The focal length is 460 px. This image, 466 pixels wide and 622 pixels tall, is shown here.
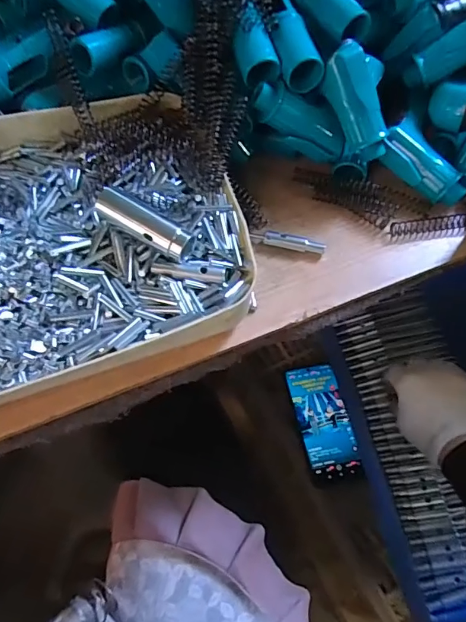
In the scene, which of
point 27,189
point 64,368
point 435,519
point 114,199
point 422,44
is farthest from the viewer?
point 435,519

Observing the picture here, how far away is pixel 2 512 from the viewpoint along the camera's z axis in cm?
76.4

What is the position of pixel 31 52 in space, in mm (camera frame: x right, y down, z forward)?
(-161, -206, 365)

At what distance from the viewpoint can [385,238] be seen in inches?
15.18

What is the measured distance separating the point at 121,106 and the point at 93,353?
0.698 feet

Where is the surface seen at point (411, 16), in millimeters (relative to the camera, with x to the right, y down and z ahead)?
(156, -256, 398)

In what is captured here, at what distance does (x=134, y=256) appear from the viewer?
0.317 m

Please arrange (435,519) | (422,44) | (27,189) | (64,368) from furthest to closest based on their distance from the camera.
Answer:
1. (435,519)
2. (422,44)
3. (27,189)
4. (64,368)

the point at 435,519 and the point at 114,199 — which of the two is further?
the point at 435,519

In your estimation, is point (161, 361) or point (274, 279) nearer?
point (161, 361)

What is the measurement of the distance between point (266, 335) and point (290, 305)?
0.030 meters

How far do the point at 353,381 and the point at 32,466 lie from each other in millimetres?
574

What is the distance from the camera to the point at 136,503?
45.2 cm

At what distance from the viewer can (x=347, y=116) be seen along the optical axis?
364mm

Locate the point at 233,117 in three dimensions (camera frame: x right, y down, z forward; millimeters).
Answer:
(0, -148, 351)

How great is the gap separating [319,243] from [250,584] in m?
0.299

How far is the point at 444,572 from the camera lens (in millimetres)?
469

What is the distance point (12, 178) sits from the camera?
0.361 meters

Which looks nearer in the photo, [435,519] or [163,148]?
[163,148]

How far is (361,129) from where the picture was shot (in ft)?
1.188

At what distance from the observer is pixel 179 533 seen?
42.2 centimetres

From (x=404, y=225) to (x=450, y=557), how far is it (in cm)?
34.5

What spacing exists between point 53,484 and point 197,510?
1.570ft
